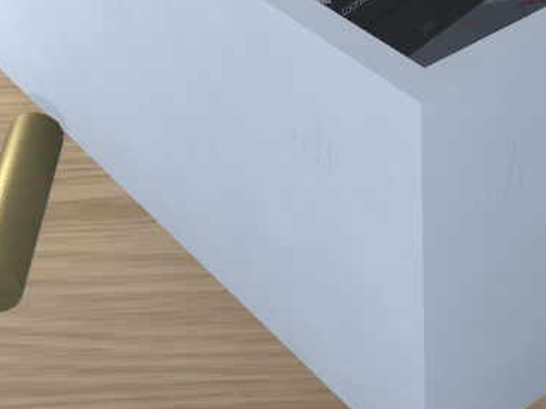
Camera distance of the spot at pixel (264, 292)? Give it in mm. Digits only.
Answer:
470
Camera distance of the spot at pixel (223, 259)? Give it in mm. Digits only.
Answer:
492
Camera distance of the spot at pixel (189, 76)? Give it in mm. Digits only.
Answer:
434
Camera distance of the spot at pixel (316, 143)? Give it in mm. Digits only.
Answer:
372
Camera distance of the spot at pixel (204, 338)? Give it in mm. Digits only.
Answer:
484
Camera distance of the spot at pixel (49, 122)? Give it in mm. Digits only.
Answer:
572
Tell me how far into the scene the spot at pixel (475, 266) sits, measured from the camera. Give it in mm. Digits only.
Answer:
367
